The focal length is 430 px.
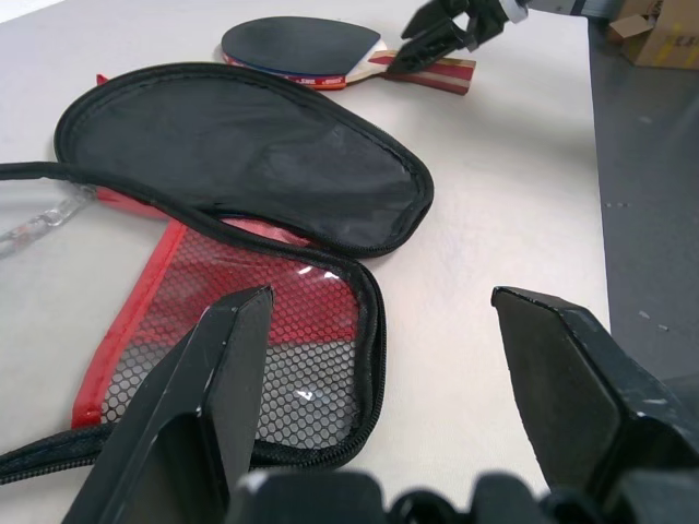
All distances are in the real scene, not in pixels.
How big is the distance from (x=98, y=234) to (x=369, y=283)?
0.154 meters

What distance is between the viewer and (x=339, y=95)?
38.0 centimetres

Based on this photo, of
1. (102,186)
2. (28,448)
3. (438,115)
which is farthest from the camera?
(438,115)

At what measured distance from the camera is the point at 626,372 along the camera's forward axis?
0.064 metres

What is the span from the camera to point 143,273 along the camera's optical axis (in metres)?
0.212

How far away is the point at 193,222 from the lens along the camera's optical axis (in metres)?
0.232

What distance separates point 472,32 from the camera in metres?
0.363

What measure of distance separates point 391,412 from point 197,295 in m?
0.106

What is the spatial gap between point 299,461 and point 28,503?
0.095 metres

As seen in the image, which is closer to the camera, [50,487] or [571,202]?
[50,487]

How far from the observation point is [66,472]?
0.158 metres

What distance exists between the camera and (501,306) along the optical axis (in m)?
0.104

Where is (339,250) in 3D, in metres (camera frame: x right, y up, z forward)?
(-0.005, 0.008, 0.233)

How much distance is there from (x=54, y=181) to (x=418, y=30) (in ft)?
1.031

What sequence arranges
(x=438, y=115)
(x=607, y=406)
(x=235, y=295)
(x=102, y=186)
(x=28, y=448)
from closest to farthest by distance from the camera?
(x=607, y=406) → (x=235, y=295) → (x=28, y=448) → (x=102, y=186) → (x=438, y=115)

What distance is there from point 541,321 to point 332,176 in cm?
21.5

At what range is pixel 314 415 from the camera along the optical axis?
17.6cm

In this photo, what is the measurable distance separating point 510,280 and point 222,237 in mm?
162

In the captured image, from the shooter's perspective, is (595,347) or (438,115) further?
(438,115)

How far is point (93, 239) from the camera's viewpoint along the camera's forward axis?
0.236 m

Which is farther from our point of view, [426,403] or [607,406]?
[426,403]

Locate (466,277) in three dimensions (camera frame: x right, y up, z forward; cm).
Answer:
(6.7, -0.7, 24.4)

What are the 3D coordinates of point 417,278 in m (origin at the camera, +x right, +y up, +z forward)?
(0.038, -0.008, 0.240)
